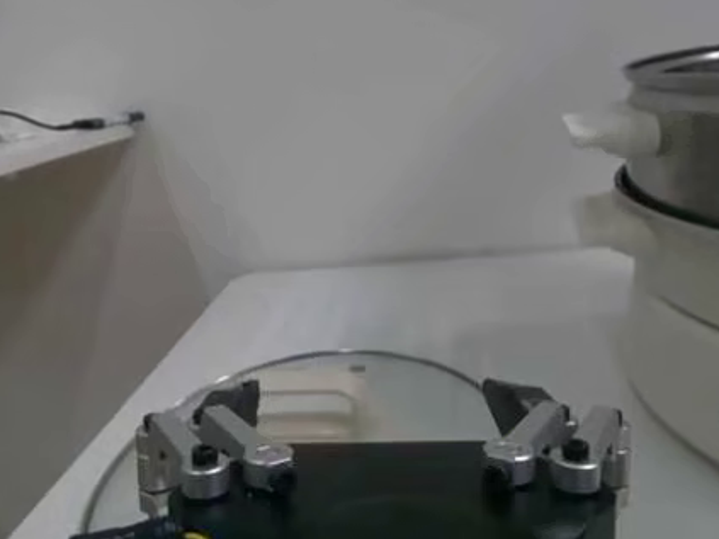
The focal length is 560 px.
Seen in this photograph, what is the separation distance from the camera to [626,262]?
60.3cm

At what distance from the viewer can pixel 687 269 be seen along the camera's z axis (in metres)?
0.302

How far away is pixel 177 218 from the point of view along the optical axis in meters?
0.720

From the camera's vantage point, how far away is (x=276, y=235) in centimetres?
71.2

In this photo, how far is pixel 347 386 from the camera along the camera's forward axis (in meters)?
0.332

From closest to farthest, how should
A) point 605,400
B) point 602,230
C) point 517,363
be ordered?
point 602,230 → point 605,400 → point 517,363

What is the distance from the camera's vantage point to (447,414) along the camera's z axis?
397 millimetres

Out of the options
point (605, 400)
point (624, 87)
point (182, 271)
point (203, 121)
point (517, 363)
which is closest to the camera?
point (605, 400)

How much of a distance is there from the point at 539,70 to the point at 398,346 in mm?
340

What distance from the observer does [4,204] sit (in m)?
0.741

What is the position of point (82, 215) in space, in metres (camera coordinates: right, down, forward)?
(-0.372, -0.073, 0.733)

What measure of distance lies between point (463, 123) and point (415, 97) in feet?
0.201

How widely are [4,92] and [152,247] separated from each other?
26.8 centimetres

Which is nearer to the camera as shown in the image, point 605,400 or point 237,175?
point 605,400

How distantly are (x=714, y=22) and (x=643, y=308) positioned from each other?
0.386 m

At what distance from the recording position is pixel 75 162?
2.321 ft

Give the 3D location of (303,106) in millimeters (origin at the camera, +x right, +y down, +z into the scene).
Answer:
(-66, -191, 650)

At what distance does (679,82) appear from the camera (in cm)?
27.5

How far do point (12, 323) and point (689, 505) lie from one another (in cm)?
85.6

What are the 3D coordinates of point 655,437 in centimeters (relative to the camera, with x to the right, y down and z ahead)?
(18.3, 10.4, 35.2)

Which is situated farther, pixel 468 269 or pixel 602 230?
pixel 468 269

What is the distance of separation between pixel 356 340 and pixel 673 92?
328 millimetres
